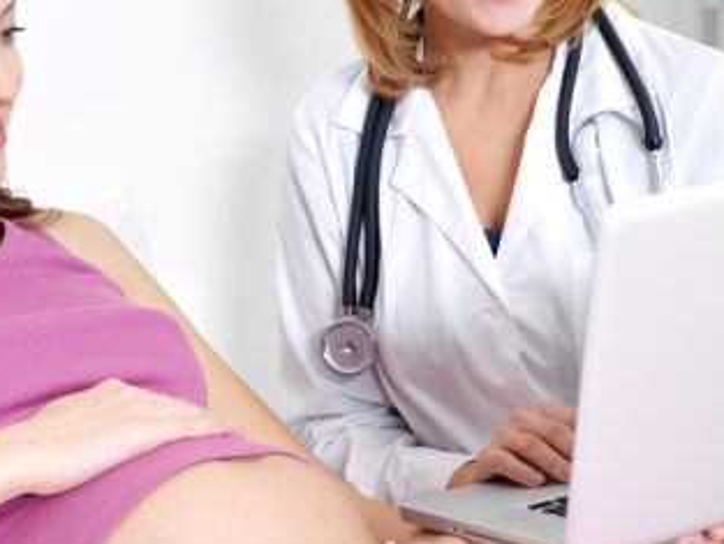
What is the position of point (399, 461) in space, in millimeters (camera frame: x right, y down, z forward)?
(36, 183, 1640)

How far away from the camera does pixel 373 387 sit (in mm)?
1771

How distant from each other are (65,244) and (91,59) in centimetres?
26

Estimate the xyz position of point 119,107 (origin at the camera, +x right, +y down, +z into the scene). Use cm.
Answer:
(-26, -17, 177)

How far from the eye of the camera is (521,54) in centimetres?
166

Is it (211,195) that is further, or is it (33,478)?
(211,195)

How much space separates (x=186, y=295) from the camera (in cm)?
189

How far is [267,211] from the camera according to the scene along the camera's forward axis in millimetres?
1952

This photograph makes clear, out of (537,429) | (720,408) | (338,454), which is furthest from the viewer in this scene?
(338,454)

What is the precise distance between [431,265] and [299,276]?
16cm

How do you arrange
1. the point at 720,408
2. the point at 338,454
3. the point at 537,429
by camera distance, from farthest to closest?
the point at 338,454
the point at 537,429
the point at 720,408

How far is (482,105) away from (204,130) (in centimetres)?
34

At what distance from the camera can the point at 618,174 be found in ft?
5.27

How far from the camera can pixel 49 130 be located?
1713 mm

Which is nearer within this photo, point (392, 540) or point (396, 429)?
point (392, 540)

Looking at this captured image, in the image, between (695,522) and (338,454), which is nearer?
(695,522)

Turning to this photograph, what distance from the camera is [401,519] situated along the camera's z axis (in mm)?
1468

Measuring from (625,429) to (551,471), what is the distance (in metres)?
0.32

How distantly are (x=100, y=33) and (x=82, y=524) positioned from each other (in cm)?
65

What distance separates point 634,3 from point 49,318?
1.31m

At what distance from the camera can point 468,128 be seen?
1.71 metres

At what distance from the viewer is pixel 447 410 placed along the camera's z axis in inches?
67.0

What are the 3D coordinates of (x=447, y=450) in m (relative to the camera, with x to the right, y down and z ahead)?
(0.09, 0.18, 1.72)
